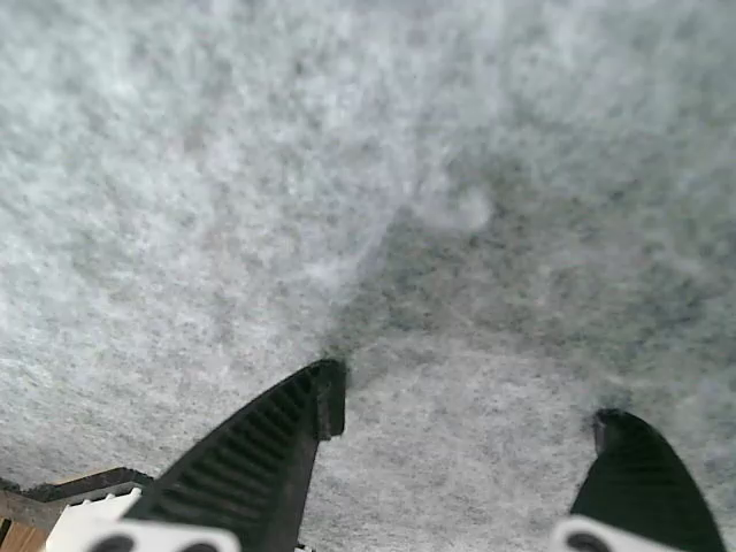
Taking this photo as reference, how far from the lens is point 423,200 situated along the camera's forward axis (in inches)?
3.72

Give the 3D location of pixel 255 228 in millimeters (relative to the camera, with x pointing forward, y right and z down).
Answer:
(104, -21, -8)

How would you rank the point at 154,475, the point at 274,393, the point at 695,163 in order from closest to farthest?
the point at 695,163 → the point at 274,393 → the point at 154,475

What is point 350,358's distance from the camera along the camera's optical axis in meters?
0.124

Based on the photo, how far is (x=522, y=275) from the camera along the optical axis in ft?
0.333

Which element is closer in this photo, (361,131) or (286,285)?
(361,131)

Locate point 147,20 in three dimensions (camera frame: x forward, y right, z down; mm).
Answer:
(81, -33, -39)

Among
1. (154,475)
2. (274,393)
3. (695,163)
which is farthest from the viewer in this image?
(154,475)

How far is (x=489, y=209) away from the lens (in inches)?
3.69

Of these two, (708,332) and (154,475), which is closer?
(708,332)

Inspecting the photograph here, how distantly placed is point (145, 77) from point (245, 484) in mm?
69

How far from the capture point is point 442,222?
0.097 m

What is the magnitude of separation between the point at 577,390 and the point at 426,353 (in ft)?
0.115

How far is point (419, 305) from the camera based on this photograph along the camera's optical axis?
11.0 cm

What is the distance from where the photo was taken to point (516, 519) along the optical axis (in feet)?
0.495

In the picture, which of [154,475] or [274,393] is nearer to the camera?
[274,393]

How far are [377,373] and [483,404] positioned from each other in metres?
0.026

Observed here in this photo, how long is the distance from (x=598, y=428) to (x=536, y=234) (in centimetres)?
5.2

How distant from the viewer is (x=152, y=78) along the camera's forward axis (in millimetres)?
87

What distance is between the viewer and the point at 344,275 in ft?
0.355

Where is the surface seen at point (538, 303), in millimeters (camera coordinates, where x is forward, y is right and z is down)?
(105, 35, 7)

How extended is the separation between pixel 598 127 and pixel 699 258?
0.107 feet

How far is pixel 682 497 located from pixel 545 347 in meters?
0.036
